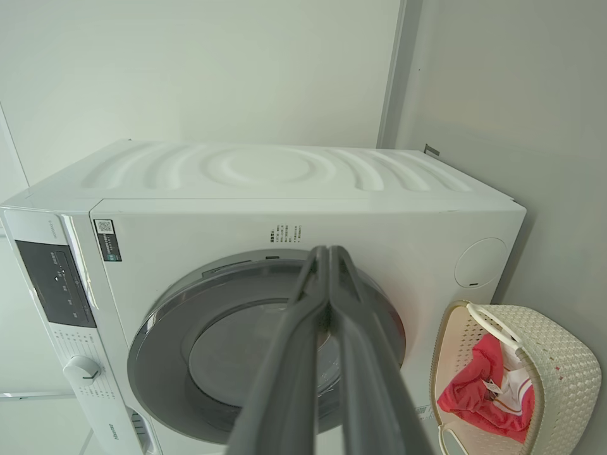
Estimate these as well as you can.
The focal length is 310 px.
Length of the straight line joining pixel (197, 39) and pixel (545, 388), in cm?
93.6

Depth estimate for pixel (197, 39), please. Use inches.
29.8

